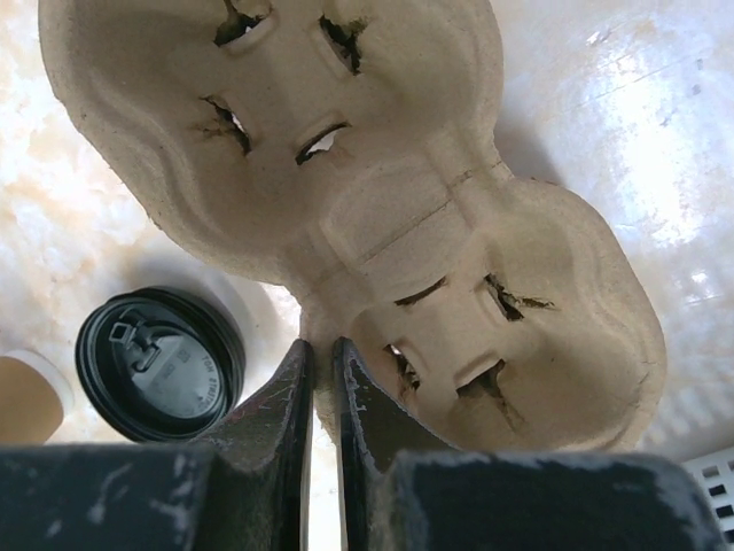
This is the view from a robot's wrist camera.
viewer distance to the brown cardboard cup carrier seen at (371, 172) ... 13.7 cm
depth reading for the spot at (405, 343) ... 17.1 cm
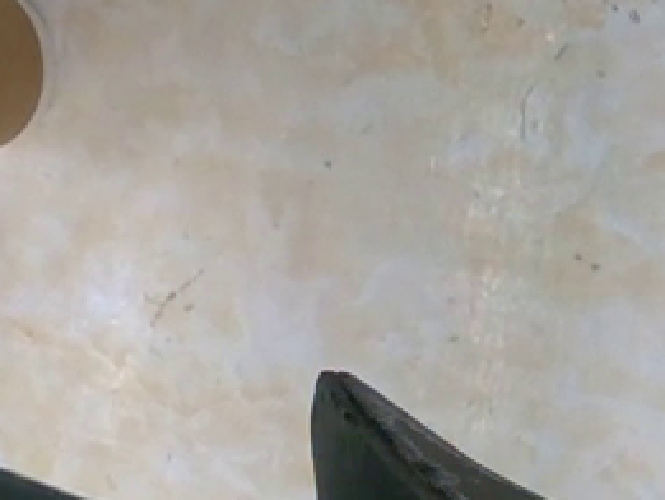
viewer distance to the spot at (342, 98) ... 37.9 cm
depth reading for the spot at (462, 105) ... 36.7 cm
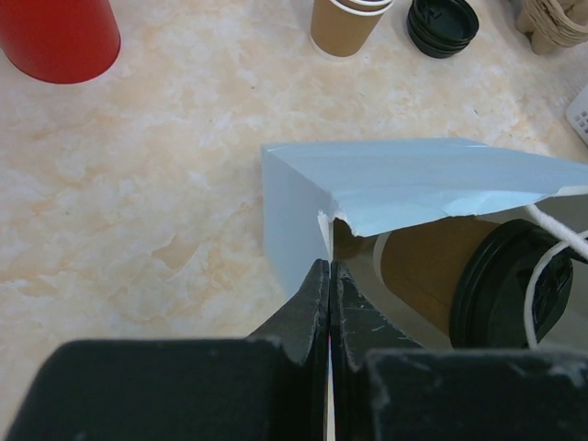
viewer distance to the counter seen at (118, 184) ... 39.4 cm
depth reading for the spot at (265, 69) ... 46.0 cm
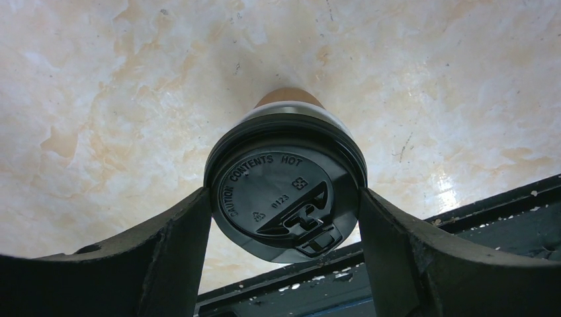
viewer distance to the spot at (116, 133) ... 26.8 cm
depth reading for the round black lid seen at (286, 191) ... 14.4 cm
